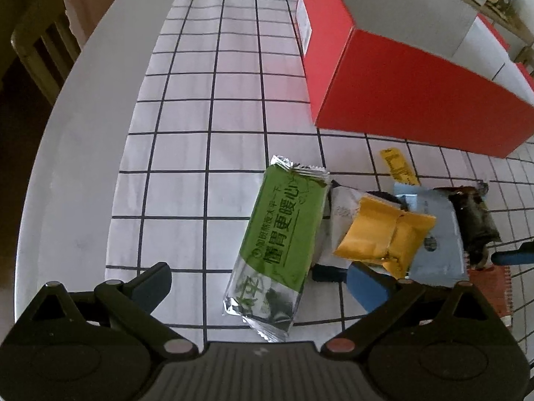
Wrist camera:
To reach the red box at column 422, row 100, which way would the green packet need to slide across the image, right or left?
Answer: right
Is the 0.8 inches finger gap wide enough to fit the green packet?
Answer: no
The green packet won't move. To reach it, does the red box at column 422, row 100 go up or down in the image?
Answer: down
